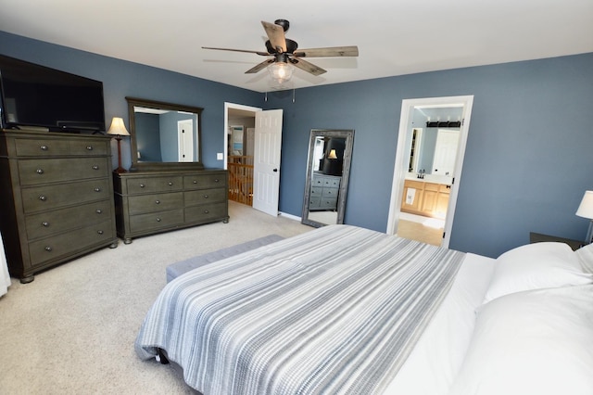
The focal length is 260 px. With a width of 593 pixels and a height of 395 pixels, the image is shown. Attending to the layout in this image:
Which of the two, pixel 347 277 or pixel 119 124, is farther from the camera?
pixel 119 124

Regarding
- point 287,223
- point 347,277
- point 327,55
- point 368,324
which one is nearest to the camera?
point 368,324

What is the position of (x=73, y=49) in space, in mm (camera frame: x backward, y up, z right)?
(-3074, 1765, -2662)

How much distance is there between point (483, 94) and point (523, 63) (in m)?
0.43

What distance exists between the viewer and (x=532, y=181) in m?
2.88

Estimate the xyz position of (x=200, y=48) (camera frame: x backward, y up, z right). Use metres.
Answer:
(-2.93, 1.69, -1.09)

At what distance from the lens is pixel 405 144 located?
12.2 feet

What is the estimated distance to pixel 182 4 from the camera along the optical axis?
2006mm

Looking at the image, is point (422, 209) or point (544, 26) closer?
point (544, 26)

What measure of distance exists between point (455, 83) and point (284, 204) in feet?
11.1

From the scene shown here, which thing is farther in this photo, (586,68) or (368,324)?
(586,68)

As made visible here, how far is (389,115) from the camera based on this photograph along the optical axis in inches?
148

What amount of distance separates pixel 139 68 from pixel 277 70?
101 inches

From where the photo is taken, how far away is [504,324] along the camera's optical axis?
0.93m

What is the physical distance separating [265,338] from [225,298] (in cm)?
33

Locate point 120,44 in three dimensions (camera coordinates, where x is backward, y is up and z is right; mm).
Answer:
(-2914, 1726, -1988)

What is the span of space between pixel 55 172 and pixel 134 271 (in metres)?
1.24

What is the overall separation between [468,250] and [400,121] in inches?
77.2

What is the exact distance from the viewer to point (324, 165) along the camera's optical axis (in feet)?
14.8

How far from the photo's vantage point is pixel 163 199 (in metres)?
3.70

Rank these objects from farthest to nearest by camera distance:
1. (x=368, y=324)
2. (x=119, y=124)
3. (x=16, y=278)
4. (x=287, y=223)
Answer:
(x=287, y=223), (x=119, y=124), (x=16, y=278), (x=368, y=324)

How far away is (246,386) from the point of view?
0.94 meters

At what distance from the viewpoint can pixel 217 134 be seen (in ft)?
15.4
